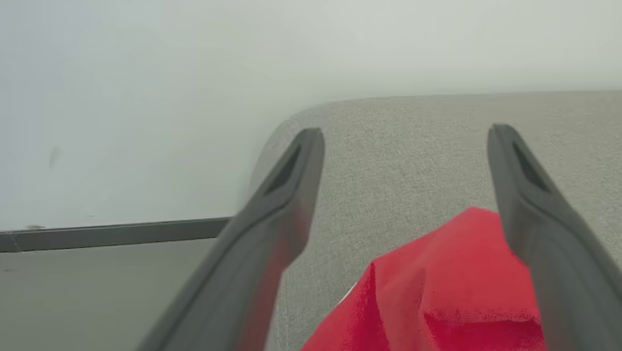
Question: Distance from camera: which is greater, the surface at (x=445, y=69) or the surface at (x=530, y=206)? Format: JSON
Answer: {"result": "surface at (x=445, y=69)"}

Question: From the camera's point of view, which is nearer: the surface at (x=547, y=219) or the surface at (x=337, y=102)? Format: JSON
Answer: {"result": "surface at (x=547, y=219)"}

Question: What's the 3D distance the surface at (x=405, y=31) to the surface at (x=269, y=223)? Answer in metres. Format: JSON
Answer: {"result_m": 0.48}

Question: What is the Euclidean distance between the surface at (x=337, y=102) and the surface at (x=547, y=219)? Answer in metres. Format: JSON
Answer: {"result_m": 0.48}

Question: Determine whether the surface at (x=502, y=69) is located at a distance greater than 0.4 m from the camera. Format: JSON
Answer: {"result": true}

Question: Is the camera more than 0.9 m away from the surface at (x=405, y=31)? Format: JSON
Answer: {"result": false}

